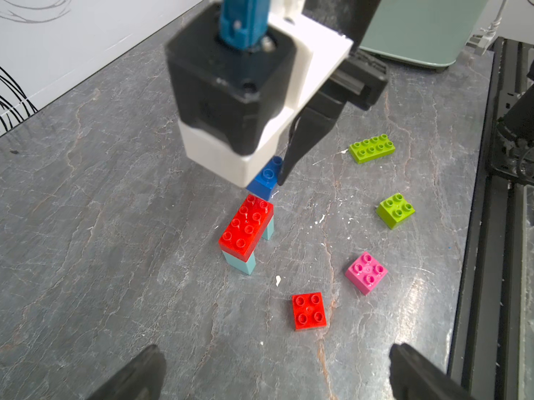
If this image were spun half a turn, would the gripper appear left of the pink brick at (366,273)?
No.

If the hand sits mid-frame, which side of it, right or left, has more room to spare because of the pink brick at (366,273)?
Left.

